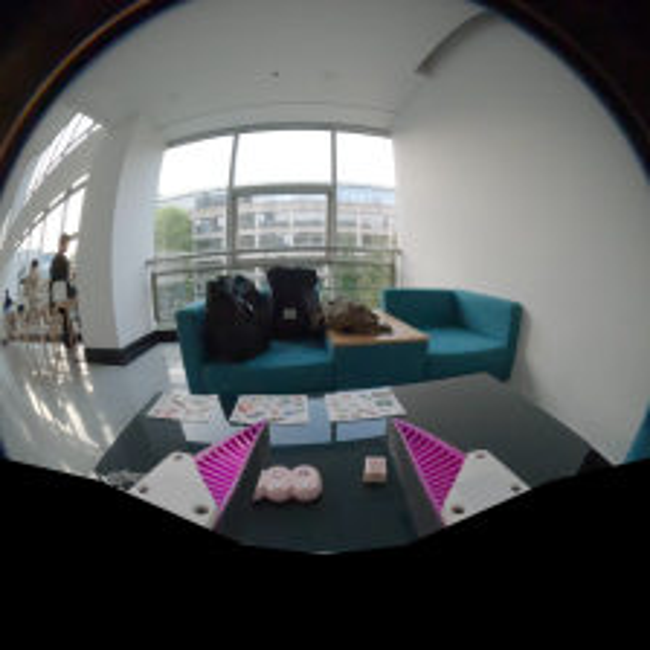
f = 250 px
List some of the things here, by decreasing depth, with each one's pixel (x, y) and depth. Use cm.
- teal sofa: [468, 332]; 153.8 cm
- black backpack: [297, 309]; 145.5 cm
- brown bag: [340, 314]; 118.0 cm
- wooden side table: [361, 361]; 109.1 cm
- black backpack: [236, 311]; 105.6 cm
- white sticker sheet: [381, 401]; 70.0 cm
- white sticker sheet: [251, 407]; 67.2 cm
- white sticker sheet: [172, 407]; 62.8 cm
- small pink box: [375, 465]; 41.5 cm

